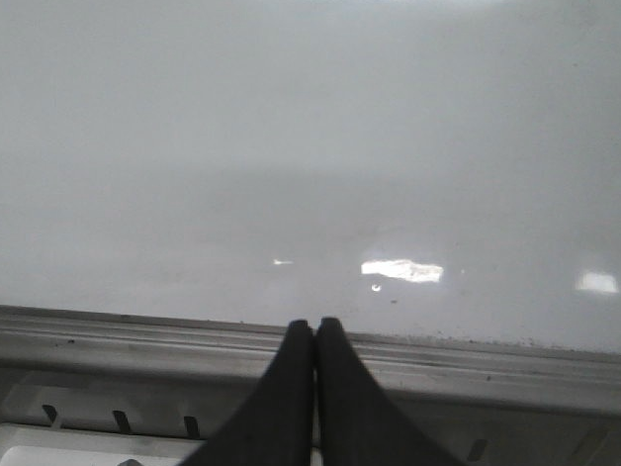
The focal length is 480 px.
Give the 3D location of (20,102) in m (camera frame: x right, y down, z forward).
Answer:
(-0.117, -0.052, 0.196)

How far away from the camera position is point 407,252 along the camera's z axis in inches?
7.57

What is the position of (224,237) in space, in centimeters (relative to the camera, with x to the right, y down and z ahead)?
(-3.4, 0.2, 19.4)

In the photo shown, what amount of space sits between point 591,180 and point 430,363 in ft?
0.32

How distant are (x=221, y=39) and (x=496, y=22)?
0.11 meters

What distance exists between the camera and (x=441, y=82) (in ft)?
0.62

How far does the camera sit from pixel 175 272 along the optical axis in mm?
193

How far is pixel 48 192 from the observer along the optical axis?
0.641 feet

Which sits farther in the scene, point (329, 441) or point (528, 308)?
point (528, 308)

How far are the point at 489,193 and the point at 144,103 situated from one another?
142 mm

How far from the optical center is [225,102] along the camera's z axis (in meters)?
0.19

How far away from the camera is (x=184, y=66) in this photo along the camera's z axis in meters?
0.19

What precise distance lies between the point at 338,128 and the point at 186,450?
0.22 meters

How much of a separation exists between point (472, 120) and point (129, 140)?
137 millimetres

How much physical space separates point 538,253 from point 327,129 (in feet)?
0.32

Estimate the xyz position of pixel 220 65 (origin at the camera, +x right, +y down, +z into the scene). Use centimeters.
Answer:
(-3.6, -6.7, 19.3)

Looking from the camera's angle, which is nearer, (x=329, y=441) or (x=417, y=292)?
(x=329, y=441)

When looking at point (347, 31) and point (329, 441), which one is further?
point (347, 31)

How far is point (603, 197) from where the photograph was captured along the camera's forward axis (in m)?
0.19

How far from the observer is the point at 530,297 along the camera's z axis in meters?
0.19

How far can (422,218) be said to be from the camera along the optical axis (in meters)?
0.19
